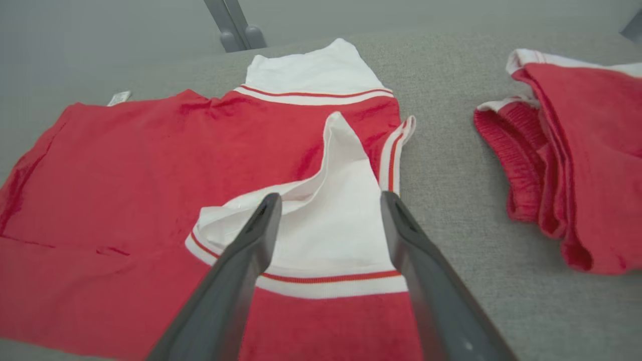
The additional distance from the camera to the spot at column 317, row 27, beyond the spot at column 124, row 191, is 36.1 centimetres.
Along the camera's viewing axis, the spot at column 490, row 224 is 16.9 centimetres out.
The distance separating the spot at column 124, row 191 and the spot at column 317, row 27 is roughly 54.8 centimetres.
distance from the spot at column 342, row 91 to the spot at column 367, row 126 is roughly 5.1 centimetres
Seen from the camera, the spot at column 342, row 91 lies at a depth of 24.2 centimetres.
